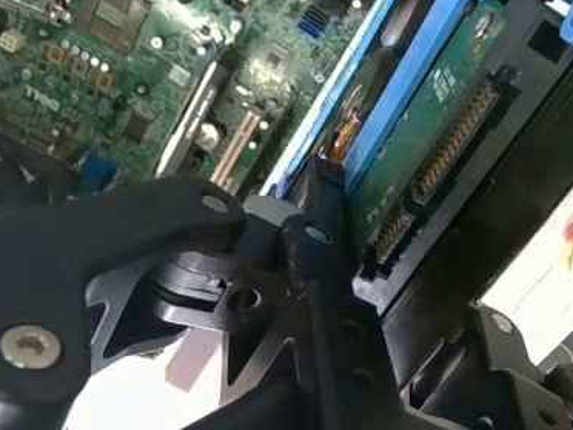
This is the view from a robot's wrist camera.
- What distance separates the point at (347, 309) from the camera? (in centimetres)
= 9.4
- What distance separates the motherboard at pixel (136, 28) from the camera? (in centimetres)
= 43.4
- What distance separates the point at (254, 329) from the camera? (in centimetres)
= 10.7
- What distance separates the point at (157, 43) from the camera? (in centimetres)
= 43.5
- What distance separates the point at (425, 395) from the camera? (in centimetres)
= 11.8
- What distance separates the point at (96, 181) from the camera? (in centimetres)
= 47.1
